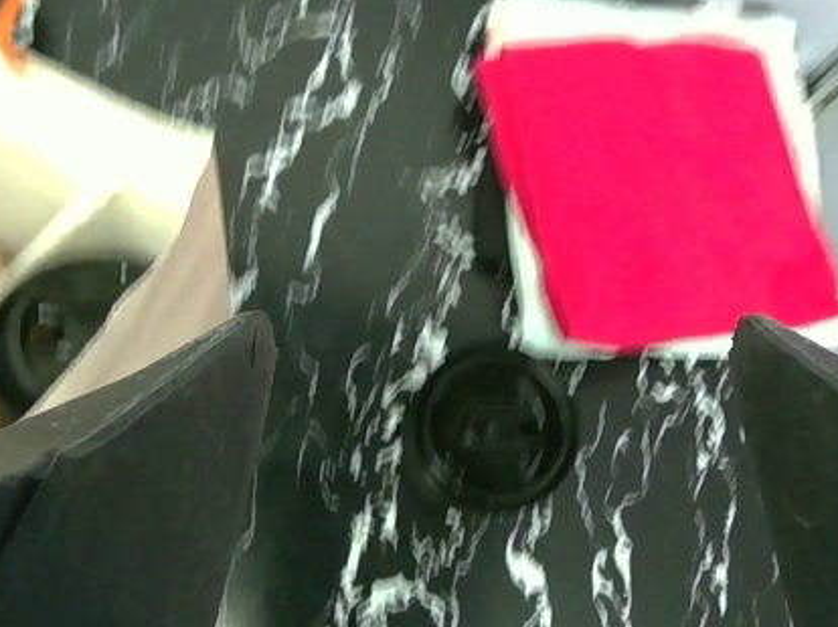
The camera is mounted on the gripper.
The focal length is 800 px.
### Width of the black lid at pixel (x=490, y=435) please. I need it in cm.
around 9.1 cm

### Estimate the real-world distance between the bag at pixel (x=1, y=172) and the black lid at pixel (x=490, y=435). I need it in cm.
around 26.4 cm

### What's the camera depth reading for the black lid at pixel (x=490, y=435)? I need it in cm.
around 43.3 cm

